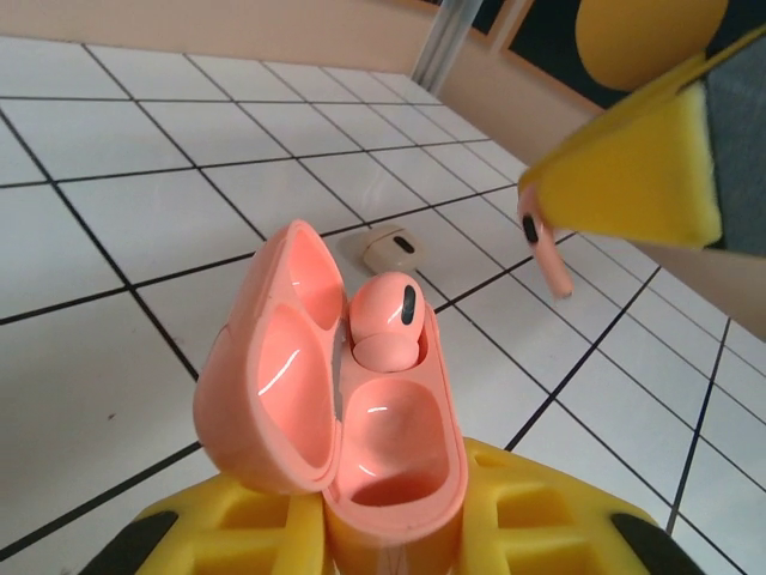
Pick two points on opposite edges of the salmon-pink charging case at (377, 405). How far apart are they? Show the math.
Physical size ≈ 4.0 cm
Endpoints: (224, 328), (464, 450)
Size in the image = √((464 - 224)² + (450 - 328)²) = 269 px
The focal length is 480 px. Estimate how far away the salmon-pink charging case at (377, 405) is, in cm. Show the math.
Depth = focal length · physical size / size in the image = 480 · 4.0 / 269 = 7.1 cm
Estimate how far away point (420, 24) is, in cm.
74.3
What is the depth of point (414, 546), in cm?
6.1
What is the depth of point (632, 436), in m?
0.339
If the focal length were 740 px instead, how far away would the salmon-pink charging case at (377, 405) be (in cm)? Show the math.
Depth = focal length · physical size / size in the image = 740 · 4.0 / 269 = 11.0 cm
